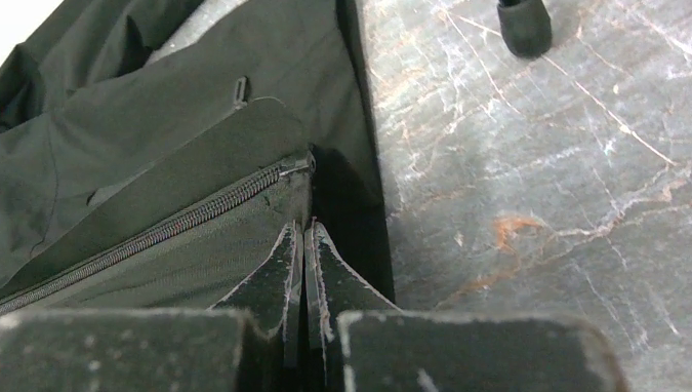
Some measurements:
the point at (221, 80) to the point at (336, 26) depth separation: 5 centimeters
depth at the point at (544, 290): 17 centimeters
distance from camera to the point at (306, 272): 10 centimeters
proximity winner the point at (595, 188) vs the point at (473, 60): The point at (595, 188)
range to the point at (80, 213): 35 centimeters
